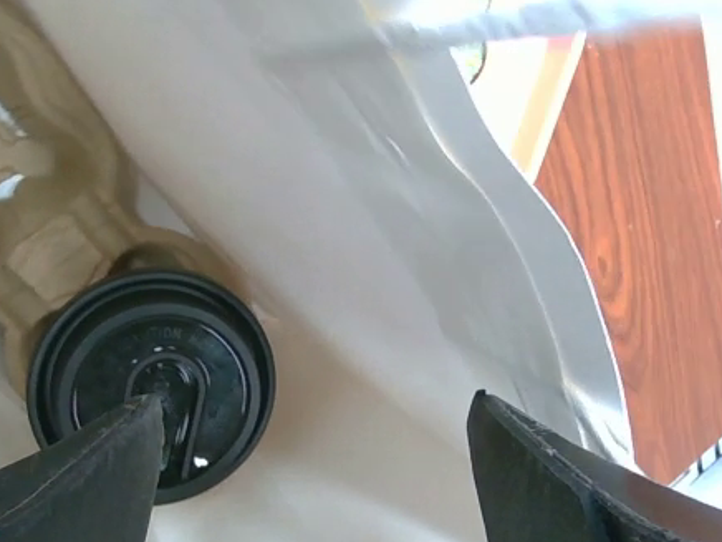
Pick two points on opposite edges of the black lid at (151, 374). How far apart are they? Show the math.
Physical size ≈ 8.5 cm
Edge pixels: (53, 325), (261, 431)
Size in the image = sqrt((261 - 53)^2 + (431 - 325)^2) = 233 px
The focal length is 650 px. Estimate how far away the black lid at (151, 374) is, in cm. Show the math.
Distance from the camera = focal length * physical size / size in the image = 650 * 8.5 / 233 = 23.7 cm
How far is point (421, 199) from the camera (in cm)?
14.9
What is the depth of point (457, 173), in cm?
13.2
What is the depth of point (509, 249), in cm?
13.8
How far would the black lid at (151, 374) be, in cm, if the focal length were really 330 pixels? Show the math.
Distance from the camera = focal length * physical size / size in the image = 330 * 8.5 / 233 = 12.0 cm
